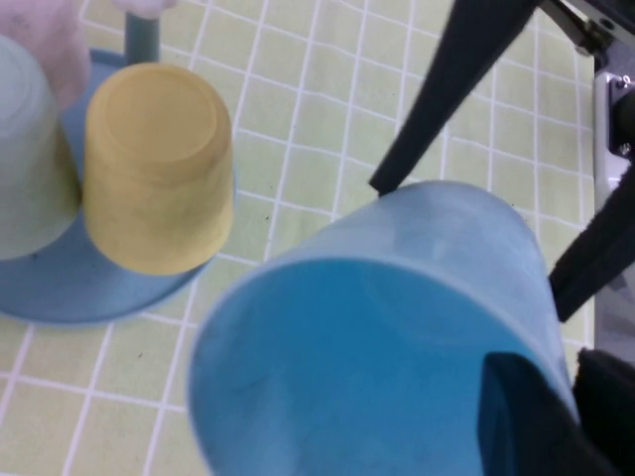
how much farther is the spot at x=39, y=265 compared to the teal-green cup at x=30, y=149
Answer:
Compared with the teal-green cup at x=30, y=149, the spot at x=39, y=265 is farther from the lens by 11.1 cm.
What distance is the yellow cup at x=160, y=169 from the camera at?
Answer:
Looking through the camera, the yellow cup at x=160, y=169 is about 25.4 cm away.
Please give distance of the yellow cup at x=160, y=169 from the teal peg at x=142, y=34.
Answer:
The direct distance between the yellow cup at x=160, y=169 and the teal peg at x=142, y=34 works out to 10.6 cm.
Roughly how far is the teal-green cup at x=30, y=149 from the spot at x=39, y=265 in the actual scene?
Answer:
The real-world distance between the teal-green cup at x=30, y=149 and the spot at x=39, y=265 is approximately 13.2 cm.
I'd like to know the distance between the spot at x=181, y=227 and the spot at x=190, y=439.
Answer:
The 3D distance between the spot at x=181, y=227 and the spot at x=190, y=439 comes to 13.9 cm.
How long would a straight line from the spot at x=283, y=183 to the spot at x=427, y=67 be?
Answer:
The estimated distance from the spot at x=427, y=67 to the spot at x=283, y=183 is 18.2 cm.
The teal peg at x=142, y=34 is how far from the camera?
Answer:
From where the picture was taken, the teal peg at x=142, y=34 is about 31.9 cm away.
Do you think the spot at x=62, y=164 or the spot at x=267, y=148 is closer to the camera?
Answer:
Of the spot at x=62, y=164 and the spot at x=267, y=148, the lower depth value goes to the spot at x=62, y=164.
